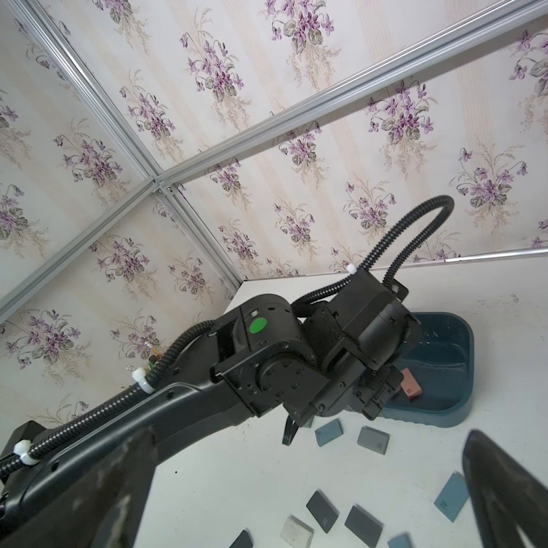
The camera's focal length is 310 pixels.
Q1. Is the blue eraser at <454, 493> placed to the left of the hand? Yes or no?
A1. No.

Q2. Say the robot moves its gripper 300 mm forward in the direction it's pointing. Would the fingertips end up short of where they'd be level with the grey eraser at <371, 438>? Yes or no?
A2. No.

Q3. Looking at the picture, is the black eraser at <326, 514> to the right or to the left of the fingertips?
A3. Right.

